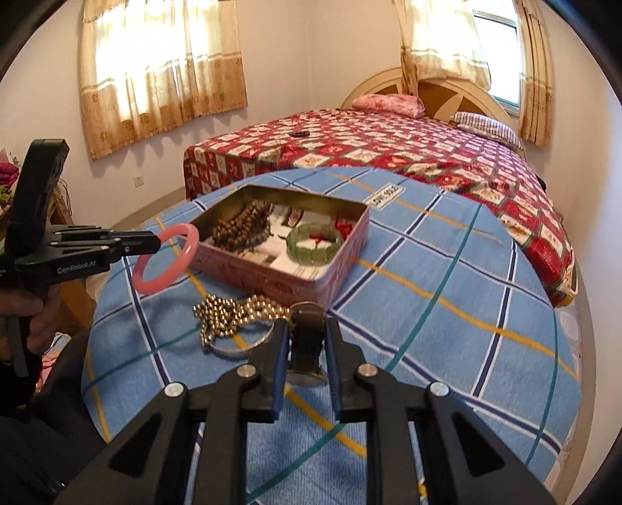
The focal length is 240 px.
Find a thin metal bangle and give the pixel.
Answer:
(237, 352)

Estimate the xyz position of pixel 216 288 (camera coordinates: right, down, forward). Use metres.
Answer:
(-0.097, 0.027, 0.251)

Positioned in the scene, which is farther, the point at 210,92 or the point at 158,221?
the point at 210,92

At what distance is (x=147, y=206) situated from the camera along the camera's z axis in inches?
66.88

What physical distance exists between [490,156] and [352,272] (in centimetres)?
104.1

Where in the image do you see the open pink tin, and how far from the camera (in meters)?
(334, 272), 0.206 meters

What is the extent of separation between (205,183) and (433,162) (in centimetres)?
100.8

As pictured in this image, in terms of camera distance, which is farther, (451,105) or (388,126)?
(451,105)

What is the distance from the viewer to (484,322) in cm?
17.7

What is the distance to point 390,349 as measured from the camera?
0.586ft

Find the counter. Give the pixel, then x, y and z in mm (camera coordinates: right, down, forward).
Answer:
(447, 272), at (163, 9, 235)

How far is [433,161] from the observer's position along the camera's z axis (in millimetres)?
529

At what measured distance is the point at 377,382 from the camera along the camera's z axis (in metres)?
0.066

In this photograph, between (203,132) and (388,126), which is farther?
(203,132)

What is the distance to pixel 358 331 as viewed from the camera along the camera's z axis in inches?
7.75

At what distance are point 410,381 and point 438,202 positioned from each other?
306mm

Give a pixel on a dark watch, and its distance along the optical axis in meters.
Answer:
(307, 350), 0.110 meters

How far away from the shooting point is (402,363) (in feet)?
0.545

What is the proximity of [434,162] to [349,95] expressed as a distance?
223.0 centimetres

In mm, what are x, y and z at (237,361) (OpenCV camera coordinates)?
(-56, 81, 185)

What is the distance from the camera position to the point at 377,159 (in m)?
0.541
